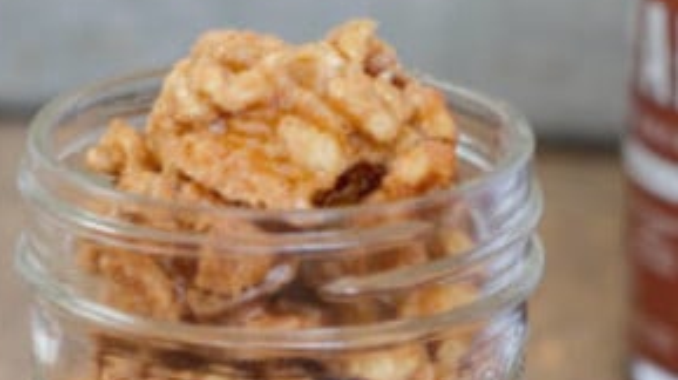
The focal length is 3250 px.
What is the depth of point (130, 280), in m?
0.43
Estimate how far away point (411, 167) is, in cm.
42.6
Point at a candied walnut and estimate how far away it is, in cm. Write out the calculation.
Location: (301, 120)
Endpoints: (153, 111), (453, 130)
Size in pixels = sqrt((453 - 153)^2 + (130 - 111)^2) = 301 px
True size ≈ 4.0 cm
Distance from the camera = focal length * true size / size in pixels = 3250 * 4.0 / 301 = 43.2 cm
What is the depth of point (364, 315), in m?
0.43
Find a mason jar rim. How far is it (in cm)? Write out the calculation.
Location: (280, 224)
Endpoints: (22, 195), (533, 233)
Size in pixels = sqrt((533 - 22)^2 + (233 - 195)^2) = 512 px
True size ≈ 6.8 cm
Distance from the camera = focal length * true size / size in pixels = 3250 * 6.8 / 512 = 43.2 cm
